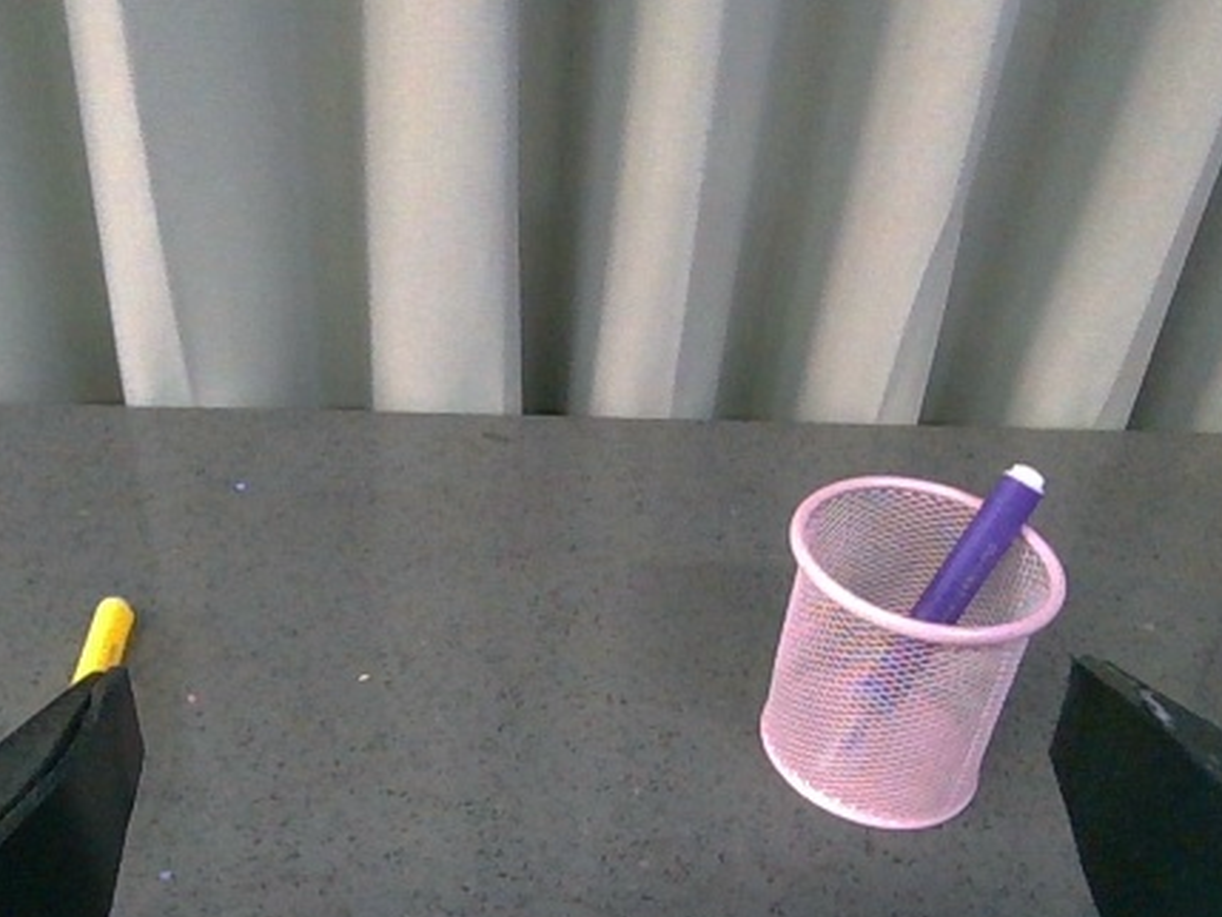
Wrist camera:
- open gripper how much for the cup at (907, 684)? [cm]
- about 7.7 centimeters
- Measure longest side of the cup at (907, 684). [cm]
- about 12.7 centimeters
